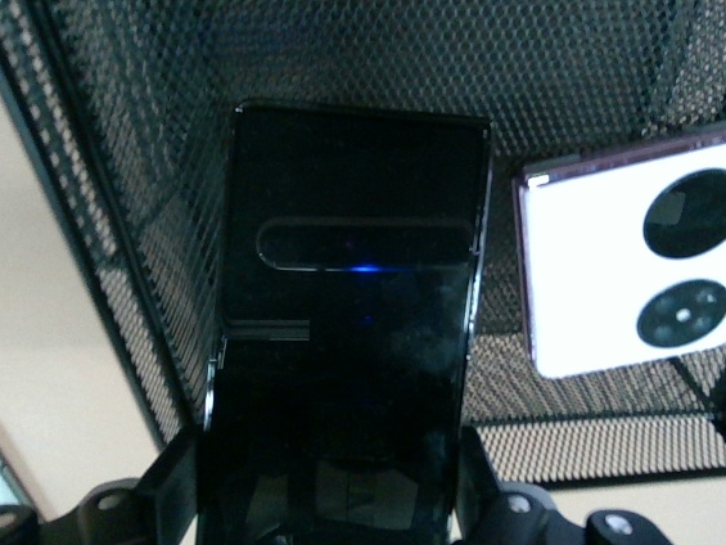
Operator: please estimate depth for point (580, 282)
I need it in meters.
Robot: 0.165 m.
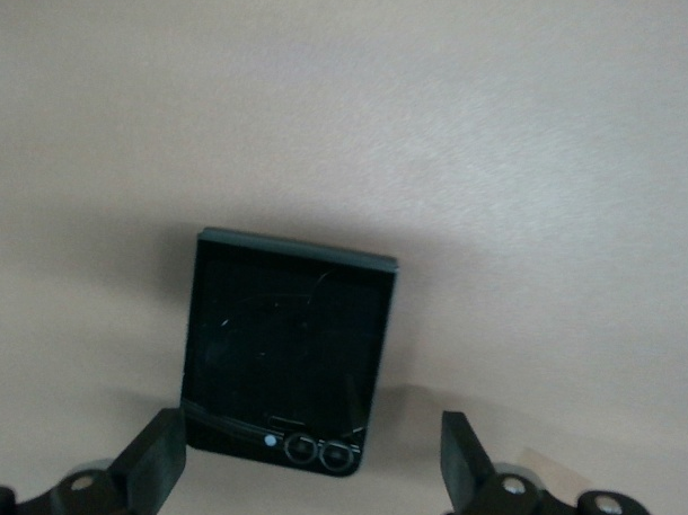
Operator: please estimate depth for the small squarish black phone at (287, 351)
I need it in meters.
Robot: 0.155 m.
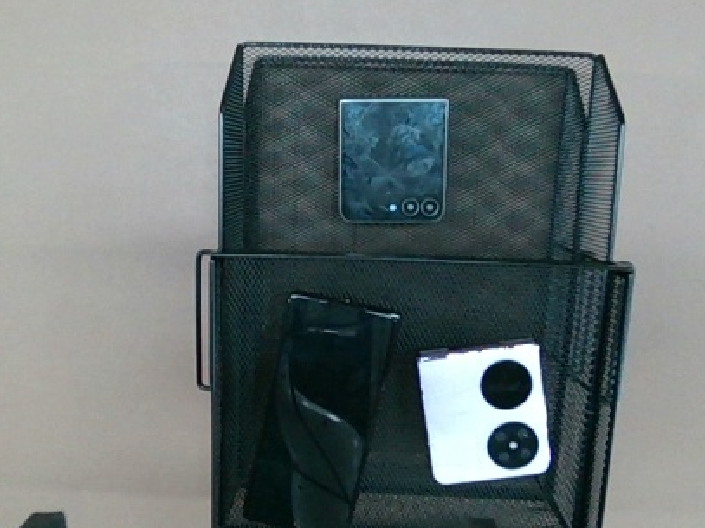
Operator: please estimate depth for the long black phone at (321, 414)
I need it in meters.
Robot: 0.422 m.
